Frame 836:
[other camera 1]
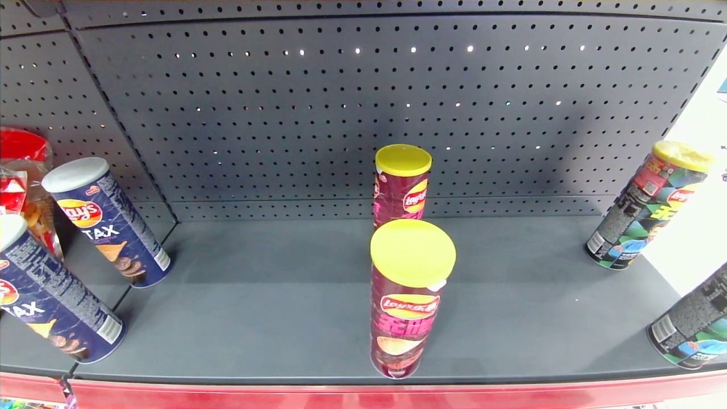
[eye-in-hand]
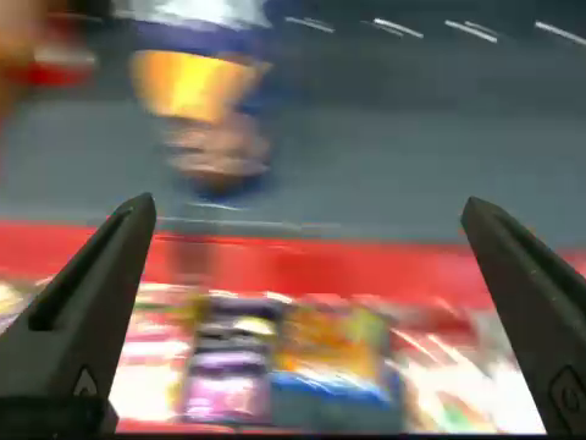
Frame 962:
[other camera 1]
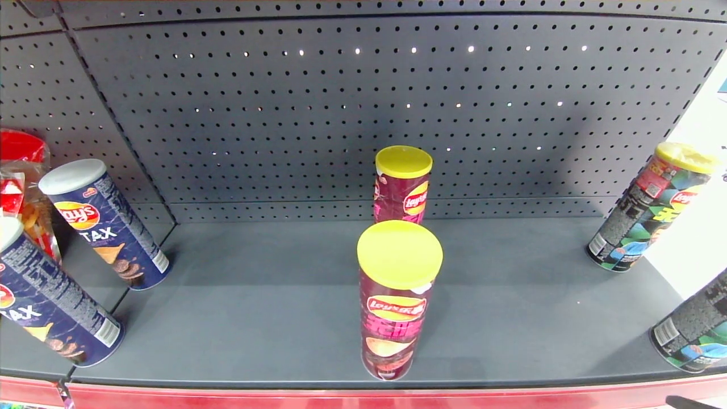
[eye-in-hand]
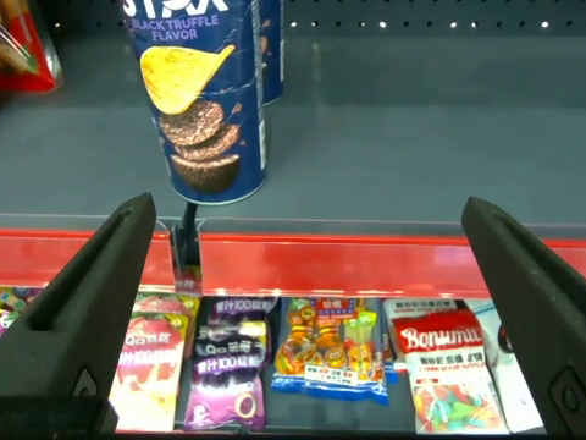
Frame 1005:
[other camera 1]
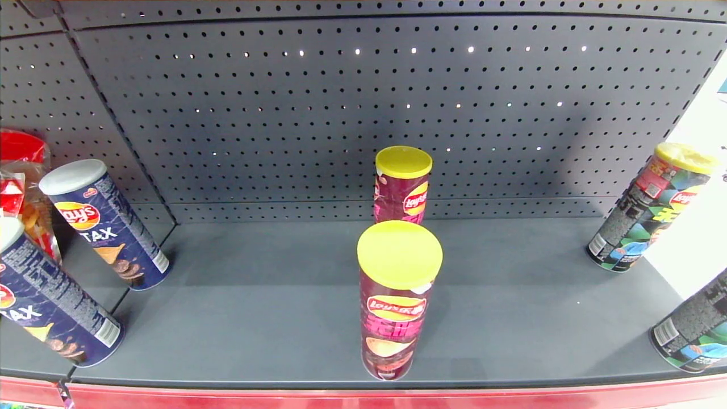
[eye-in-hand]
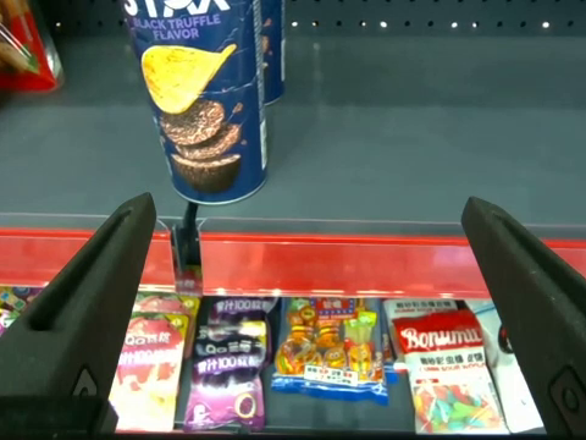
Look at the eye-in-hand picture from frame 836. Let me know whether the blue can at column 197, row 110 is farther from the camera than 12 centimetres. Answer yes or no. yes
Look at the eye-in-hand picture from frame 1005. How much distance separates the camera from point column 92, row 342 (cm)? Around 8.0 centimetres.
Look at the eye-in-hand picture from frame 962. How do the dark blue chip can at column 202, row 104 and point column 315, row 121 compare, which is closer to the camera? It looks like the dark blue chip can at column 202, row 104 is nearer.
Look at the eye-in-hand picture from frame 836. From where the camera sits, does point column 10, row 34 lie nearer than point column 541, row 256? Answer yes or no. no
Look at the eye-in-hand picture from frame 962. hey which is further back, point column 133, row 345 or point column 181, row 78 That's point column 133, row 345.
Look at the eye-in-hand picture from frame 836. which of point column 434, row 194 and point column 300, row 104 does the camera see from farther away Point column 300, row 104 is farther.
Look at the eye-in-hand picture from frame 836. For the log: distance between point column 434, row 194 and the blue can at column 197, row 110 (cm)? Straight line: 16.4 centimetres.
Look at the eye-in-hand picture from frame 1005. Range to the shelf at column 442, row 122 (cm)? Its depth is about 33.3 centimetres.
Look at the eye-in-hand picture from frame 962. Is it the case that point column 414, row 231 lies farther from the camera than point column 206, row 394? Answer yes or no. no
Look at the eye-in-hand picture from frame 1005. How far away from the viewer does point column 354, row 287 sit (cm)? That's 25.4 centimetres.
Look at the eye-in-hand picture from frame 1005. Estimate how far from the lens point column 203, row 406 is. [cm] The depth is 56.6 centimetres.
